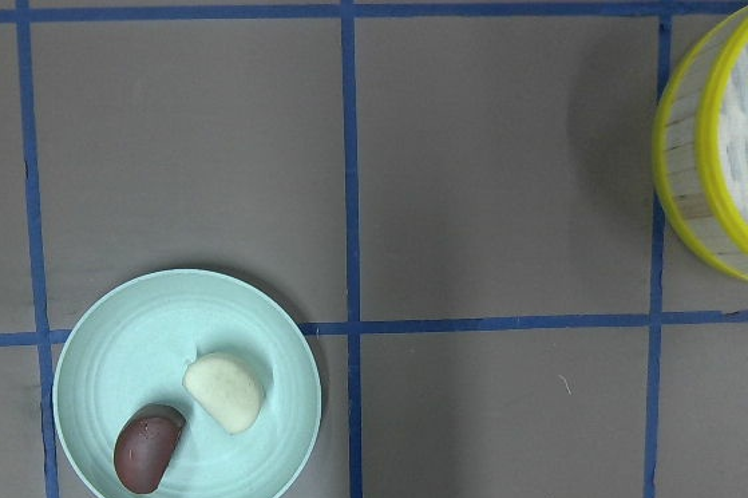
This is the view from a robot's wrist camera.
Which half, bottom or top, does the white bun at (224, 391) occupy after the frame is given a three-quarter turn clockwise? bottom
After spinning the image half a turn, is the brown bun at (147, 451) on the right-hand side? yes
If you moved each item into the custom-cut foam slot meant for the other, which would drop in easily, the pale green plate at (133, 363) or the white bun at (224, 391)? the white bun
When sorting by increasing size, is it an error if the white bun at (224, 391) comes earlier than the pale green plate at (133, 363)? no
